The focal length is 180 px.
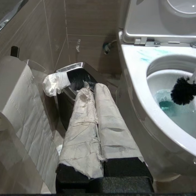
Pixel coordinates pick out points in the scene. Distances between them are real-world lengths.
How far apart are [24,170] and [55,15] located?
65.9cm

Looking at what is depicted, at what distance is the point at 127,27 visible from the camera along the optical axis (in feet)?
2.226

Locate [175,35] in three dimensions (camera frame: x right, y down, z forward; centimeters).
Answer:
(28.2, -23.4, 70.0)

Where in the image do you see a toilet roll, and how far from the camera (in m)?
(10,89), 0.248 m

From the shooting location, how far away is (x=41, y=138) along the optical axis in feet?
1.235

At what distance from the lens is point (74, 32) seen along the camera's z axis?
1.088 metres

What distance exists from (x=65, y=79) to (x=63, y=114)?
0.199 metres

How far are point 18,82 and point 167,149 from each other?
16.17 inches

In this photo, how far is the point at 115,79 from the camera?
4.216 feet

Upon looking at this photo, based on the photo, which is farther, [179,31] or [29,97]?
[179,31]

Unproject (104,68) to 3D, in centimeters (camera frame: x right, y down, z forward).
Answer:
(4.1, -20.9, 127.0)

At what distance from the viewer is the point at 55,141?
2.922 feet

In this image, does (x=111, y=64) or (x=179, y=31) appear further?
(x=111, y=64)

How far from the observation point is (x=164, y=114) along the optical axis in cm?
49.0

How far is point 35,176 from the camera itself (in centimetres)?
65.6

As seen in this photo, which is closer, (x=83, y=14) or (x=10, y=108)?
(x=10, y=108)

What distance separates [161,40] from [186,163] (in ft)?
1.487

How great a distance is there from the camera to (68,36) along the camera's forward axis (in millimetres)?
1104
